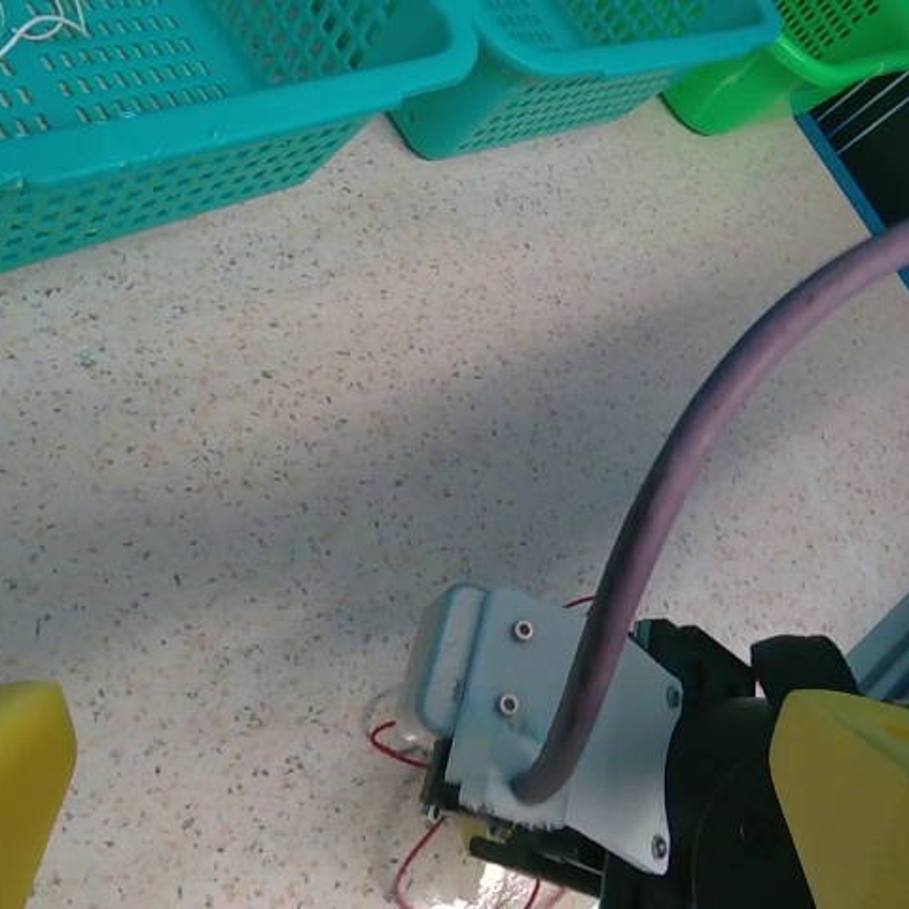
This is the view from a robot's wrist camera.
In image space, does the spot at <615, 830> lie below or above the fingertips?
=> The spot at <615, 830> appears below the fingertips in the shot.
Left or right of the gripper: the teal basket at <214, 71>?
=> It's left for the teal basket at <214, 71>.
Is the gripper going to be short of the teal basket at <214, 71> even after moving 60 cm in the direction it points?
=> No
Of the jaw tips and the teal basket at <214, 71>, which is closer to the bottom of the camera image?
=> The jaw tips are nearer the bottom of the camera image than the teal basket at <214, 71>.
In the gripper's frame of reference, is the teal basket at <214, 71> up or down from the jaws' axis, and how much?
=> Shift 7.7 cm up.
